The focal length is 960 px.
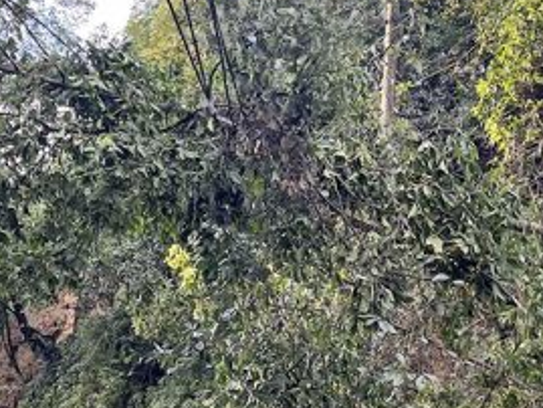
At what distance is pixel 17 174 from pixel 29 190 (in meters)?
0.15

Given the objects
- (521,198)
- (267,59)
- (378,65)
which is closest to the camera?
(267,59)

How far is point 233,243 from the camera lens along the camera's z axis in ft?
25.2

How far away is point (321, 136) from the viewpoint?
287 inches

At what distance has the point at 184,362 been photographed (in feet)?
29.1

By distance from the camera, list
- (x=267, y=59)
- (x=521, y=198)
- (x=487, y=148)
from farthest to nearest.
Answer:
(x=487, y=148), (x=521, y=198), (x=267, y=59)

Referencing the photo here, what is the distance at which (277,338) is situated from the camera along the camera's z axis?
27.9ft

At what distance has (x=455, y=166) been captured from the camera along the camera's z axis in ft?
25.0

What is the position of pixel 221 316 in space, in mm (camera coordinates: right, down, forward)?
(-462, 1023, 8706)

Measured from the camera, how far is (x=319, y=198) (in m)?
7.31

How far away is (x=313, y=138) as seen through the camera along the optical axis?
7221 millimetres

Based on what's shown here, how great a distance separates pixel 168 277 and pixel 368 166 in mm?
7475

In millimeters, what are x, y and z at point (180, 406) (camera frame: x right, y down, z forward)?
(-1786, 3984, 18698)

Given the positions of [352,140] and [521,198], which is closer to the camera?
[352,140]

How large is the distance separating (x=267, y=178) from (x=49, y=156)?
159 centimetres

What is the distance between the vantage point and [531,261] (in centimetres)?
788

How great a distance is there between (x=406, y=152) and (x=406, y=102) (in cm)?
941

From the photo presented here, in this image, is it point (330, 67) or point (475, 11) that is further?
point (475, 11)

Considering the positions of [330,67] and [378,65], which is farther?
[378,65]

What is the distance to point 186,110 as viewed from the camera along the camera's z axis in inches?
289

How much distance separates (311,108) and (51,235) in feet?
7.38

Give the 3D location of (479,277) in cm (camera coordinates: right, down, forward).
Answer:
(162, 57, 746)

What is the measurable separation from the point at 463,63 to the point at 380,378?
973 centimetres
